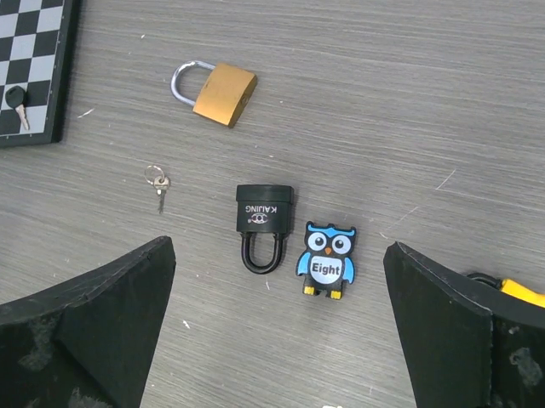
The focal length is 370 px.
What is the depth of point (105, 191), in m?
0.44
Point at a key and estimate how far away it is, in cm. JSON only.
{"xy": [14, 97], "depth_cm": 46.4}
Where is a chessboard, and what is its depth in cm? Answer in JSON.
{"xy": [7, 50], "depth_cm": 49.0}
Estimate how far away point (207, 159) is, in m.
0.42
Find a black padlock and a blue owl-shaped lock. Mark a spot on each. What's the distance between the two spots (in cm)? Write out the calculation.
Black padlock: pixel (265, 200), depth ≈ 36.2 cm
Blue owl-shaped lock: pixel (325, 265), depth ≈ 34.7 cm
Difference in the image plane ≈ 8.5 cm
Depth difference = 36.2 − 34.7 = 1.5 cm
Total distance = √(difference in the image plane² + depth difference²) = √(8.5² + 1.5²) = 8.6 cm
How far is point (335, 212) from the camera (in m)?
0.37
